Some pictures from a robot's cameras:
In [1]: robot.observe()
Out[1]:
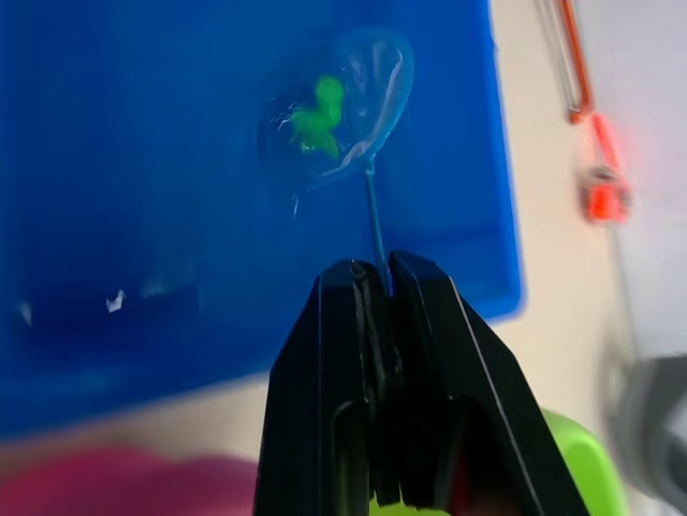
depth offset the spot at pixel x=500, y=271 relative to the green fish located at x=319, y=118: 1.1 inches
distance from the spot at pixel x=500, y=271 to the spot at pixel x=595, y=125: 18.7 inches
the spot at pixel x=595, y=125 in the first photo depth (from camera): 22.0 inches
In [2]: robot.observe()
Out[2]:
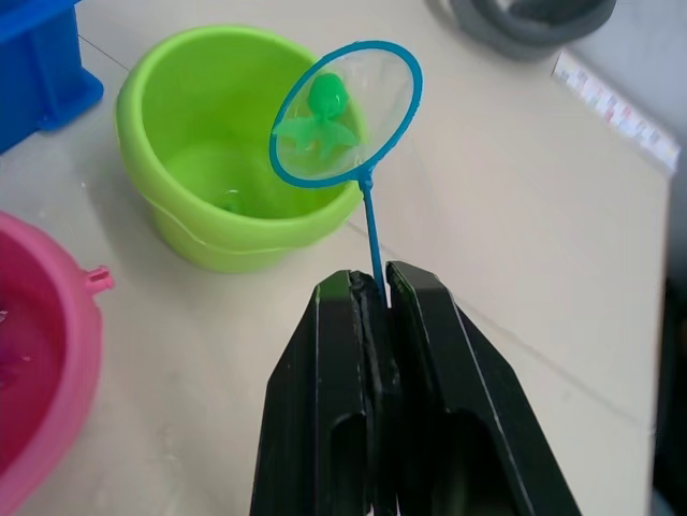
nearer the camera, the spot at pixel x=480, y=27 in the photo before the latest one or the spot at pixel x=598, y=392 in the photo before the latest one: the spot at pixel x=480, y=27 in the photo before the latest one
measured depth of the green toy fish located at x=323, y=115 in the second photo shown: 7.1 inches
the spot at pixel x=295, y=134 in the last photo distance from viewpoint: 7.2 inches
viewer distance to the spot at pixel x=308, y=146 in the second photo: 7.1 inches
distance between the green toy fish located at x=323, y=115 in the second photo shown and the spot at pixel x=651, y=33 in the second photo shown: 22.6 inches
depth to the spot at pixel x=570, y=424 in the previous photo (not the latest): 9.1 inches
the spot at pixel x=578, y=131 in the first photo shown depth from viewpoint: 20.8 inches
